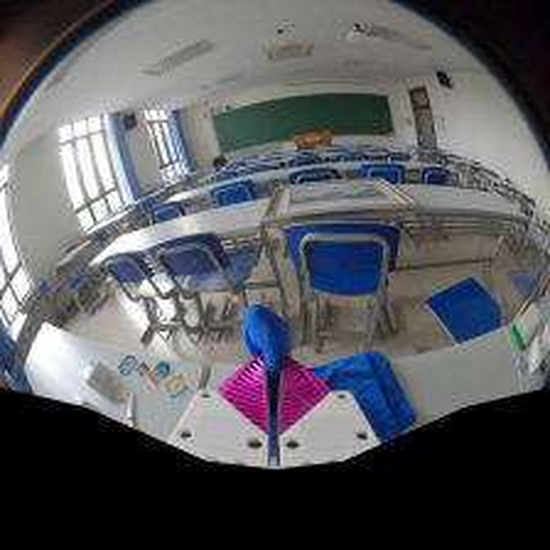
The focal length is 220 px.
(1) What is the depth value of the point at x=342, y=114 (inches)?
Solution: Looks like 188 in.
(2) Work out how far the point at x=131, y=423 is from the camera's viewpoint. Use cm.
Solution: Somewhere near 24 cm.
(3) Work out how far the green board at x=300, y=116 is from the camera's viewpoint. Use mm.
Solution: Depth: 4979 mm.
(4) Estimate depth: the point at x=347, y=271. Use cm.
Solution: Roughly 75 cm.
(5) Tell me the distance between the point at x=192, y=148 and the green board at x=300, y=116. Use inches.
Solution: That's roughly 139 in.
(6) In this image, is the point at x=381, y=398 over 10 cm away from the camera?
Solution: Yes.
